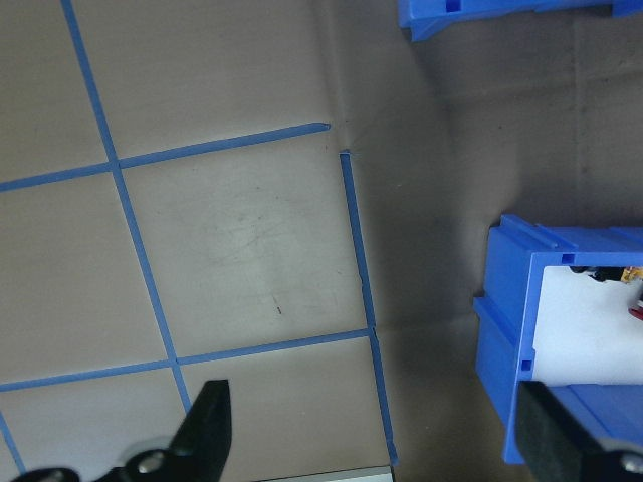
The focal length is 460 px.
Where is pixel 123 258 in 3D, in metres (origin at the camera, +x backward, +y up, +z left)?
(-0.521, -0.019, 0.227)

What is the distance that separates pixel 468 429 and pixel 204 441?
539 mm

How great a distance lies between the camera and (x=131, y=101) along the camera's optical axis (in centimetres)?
47.3

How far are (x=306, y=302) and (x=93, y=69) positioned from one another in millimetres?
329

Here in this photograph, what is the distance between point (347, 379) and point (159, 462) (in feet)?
1.56

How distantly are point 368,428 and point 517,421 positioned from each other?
1.561 ft

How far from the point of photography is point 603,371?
53.2 centimetres

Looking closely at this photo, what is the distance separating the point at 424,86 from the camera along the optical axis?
1.525ft

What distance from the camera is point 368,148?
0.48 metres

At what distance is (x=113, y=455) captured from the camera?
598mm

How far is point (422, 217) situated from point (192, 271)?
0.862ft

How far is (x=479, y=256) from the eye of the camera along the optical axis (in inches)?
20.23

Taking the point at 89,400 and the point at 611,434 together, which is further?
the point at 89,400

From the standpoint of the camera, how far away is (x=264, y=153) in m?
0.49

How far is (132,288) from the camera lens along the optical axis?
20.93 inches

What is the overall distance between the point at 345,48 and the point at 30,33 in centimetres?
31.1

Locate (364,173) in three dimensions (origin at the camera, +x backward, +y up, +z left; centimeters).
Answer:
(-49.0, 7.2, -4.1)

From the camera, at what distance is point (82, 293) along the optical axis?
534 mm

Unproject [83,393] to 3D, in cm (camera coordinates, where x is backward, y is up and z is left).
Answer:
(-57.2, -18.7, 29.8)

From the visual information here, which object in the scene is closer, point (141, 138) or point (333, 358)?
point (141, 138)

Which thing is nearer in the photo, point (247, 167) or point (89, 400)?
point (247, 167)
